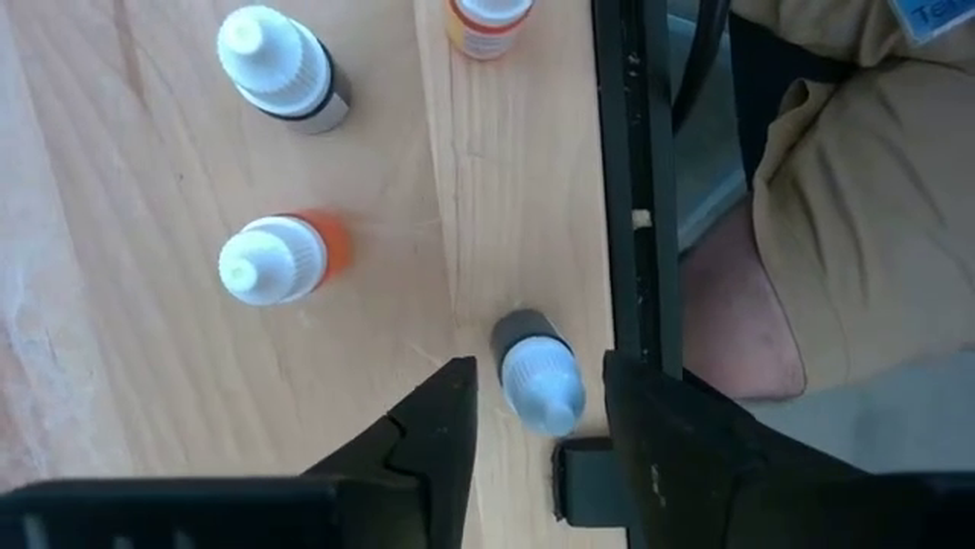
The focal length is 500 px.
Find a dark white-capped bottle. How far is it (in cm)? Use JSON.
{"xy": [276, 60], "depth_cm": 8.2}
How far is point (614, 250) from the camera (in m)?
0.132
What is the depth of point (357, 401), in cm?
13.3
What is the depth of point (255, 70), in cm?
8.1
